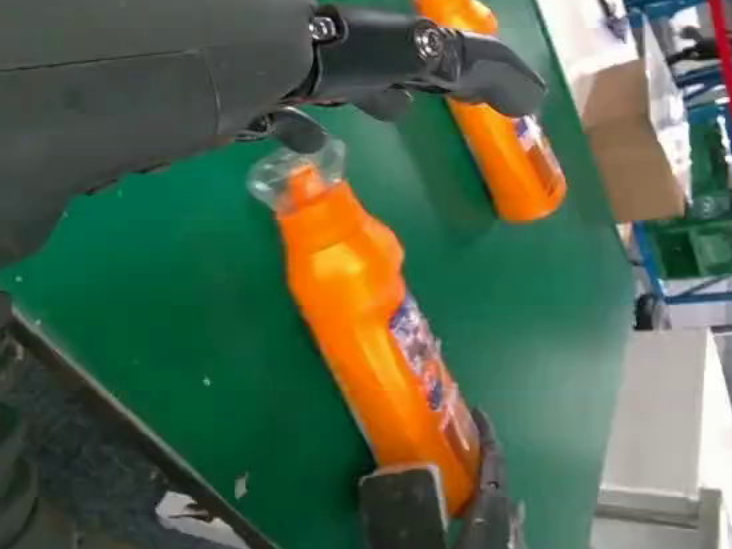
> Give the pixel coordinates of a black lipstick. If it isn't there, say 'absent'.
absent
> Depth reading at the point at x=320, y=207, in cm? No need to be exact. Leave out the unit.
37
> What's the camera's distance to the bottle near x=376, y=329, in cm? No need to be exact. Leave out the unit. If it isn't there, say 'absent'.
38
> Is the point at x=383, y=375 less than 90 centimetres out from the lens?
Yep.
